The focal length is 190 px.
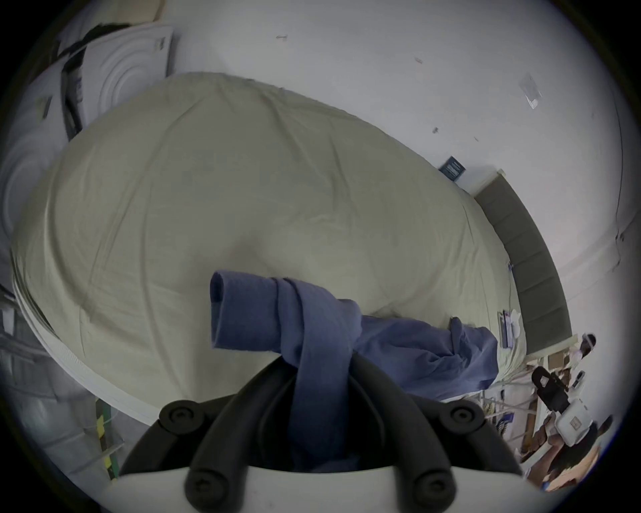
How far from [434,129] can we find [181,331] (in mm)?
1358

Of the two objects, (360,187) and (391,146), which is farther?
(391,146)

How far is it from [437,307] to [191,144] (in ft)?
2.093

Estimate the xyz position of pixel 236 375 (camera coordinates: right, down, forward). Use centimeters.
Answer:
(-9.6, 13.4, 17.5)

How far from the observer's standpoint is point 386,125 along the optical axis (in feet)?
2.852

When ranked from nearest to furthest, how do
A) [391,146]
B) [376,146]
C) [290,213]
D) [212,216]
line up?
1. [212,216]
2. [290,213]
3. [376,146]
4. [391,146]

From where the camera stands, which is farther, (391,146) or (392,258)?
(391,146)

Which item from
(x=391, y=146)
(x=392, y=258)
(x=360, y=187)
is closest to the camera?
(x=392, y=258)

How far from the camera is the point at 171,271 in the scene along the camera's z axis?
193mm

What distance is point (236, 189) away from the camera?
0.948 feet

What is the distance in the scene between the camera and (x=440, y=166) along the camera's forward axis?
102.0 cm

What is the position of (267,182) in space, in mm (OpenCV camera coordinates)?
(-97, -136, 322)

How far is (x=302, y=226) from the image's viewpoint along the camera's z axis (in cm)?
30.9

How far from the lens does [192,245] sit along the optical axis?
0.723ft

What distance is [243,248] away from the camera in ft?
0.821

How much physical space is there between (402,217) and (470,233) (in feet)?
1.690

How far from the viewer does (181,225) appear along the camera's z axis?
223mm

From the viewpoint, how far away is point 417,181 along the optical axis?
2.142ft

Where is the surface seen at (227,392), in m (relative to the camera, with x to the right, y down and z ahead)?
(-0.104, 0.153, 0.161)

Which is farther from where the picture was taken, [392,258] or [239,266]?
[392,258]

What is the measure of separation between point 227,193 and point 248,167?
8.3cm

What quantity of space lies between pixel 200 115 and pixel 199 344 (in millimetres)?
540

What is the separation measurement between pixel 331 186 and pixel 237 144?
8.95 inches
